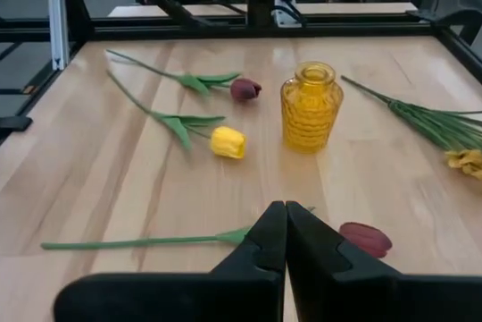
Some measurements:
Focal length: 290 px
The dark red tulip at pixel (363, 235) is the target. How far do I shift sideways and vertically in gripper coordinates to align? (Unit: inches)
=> right 3 and down 4
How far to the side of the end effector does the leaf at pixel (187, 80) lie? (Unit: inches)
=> left 5
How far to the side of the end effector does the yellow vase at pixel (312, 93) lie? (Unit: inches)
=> right 2
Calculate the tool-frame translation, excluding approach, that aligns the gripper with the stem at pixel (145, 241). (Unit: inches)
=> left 5 and down 5
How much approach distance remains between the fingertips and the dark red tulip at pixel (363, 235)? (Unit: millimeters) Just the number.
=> 127
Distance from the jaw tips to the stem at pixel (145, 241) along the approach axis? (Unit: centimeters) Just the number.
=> 15
